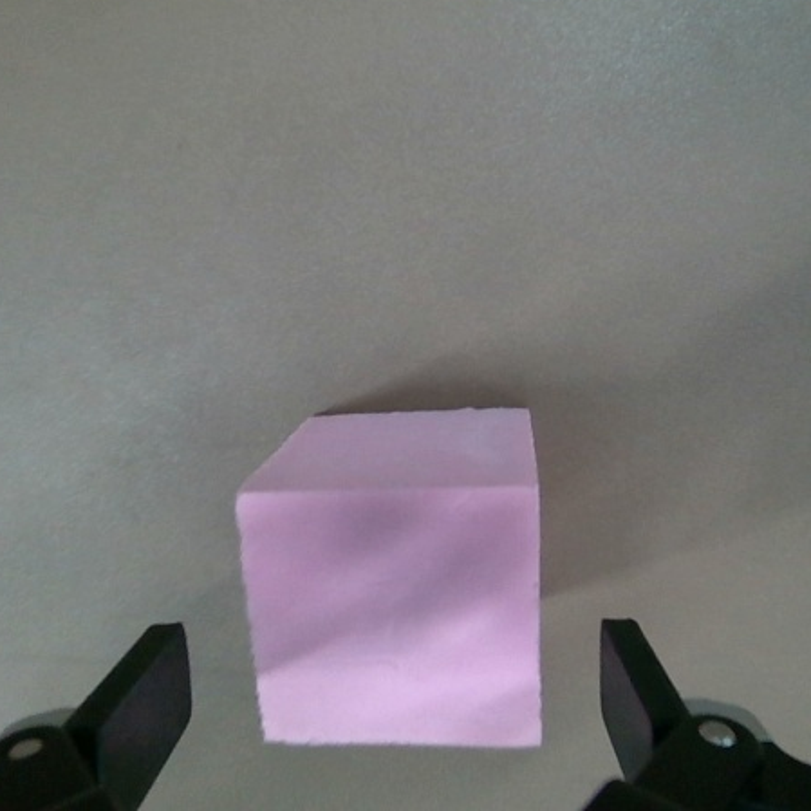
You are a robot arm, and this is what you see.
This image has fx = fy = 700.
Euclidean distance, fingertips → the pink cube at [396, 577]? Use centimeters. 3.5 cm
